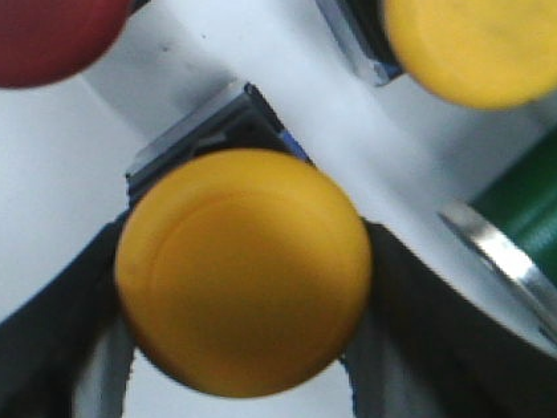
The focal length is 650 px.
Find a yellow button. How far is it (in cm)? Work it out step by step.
Position in the image: (243, 267)
Edge pixels: (116, 273), (370, 273)
Size in the image = 370 - 116 = 254 px
Physical size: about 4.0 cm
Depth = focal length * physical size / size in the image = 650 * 4.0 / 254 = 10.2 cm
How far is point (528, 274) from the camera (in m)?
0.121
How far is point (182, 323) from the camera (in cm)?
10.0
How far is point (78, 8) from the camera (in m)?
0.099
